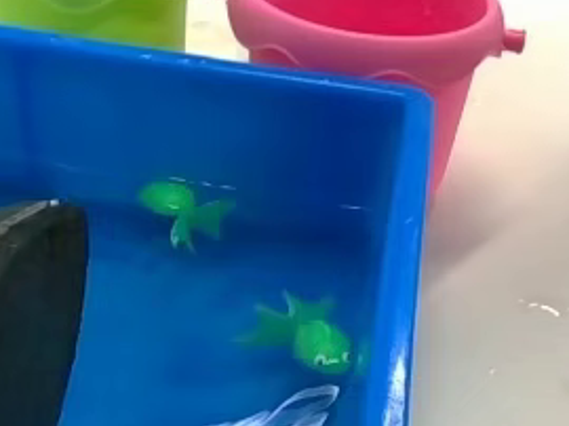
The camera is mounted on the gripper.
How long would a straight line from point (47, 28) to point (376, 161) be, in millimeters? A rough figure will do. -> 149 millimeters.
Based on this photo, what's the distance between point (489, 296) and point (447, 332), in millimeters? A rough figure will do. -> 32 millimeters.
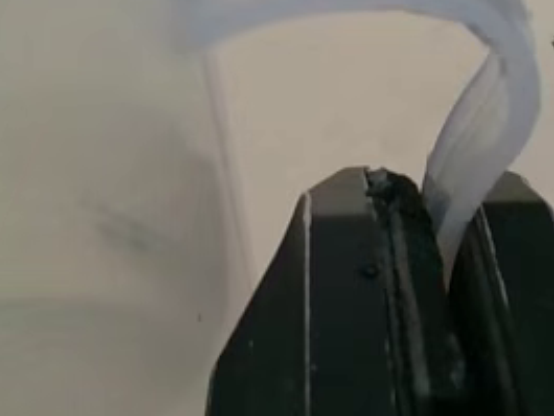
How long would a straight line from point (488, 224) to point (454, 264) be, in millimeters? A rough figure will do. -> 4 millimeters.
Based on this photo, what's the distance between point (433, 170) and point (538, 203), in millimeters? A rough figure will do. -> 10 millimeters.
